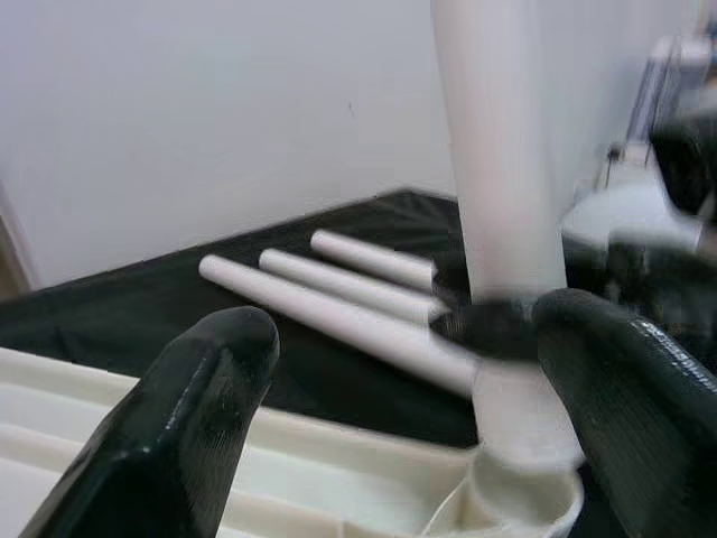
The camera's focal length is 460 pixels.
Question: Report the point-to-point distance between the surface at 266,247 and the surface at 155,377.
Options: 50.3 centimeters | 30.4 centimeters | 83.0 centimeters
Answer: 50.3 centimeters

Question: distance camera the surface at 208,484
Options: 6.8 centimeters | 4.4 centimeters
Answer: 6.8 centimeters

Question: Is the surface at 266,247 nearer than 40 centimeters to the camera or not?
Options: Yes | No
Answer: No

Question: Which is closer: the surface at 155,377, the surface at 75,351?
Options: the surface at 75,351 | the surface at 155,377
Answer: the surface at 155,377

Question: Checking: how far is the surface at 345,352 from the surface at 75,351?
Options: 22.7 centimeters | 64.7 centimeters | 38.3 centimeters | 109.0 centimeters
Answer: 22.7 centimeters

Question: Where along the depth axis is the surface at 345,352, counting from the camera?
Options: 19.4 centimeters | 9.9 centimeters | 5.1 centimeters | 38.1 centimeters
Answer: 38.1 centimeters

